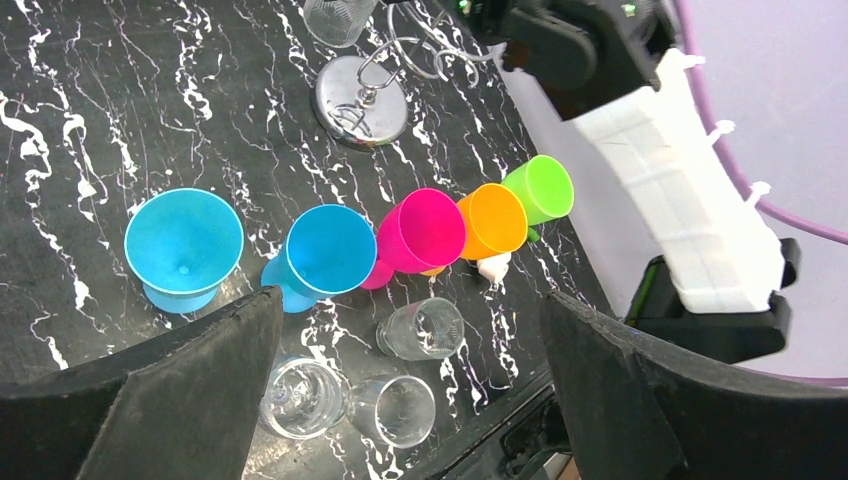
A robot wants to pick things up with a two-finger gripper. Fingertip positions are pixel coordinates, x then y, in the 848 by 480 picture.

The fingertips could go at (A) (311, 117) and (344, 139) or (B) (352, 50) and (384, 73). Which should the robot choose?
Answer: B

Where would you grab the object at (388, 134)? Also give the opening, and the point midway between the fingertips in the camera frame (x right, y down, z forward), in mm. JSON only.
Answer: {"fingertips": [[353, 52], [378, 78]], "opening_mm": 47, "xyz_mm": [-69, -248, 599]}

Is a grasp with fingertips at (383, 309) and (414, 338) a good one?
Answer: No

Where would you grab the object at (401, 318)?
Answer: [[433, 295], [436, 363]]

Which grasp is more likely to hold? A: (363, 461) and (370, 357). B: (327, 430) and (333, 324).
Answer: A

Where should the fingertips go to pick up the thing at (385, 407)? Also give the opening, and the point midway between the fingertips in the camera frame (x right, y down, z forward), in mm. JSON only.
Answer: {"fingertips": [[381, 456], [396, 363]], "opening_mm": 74, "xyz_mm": [-22, 137, 359]}

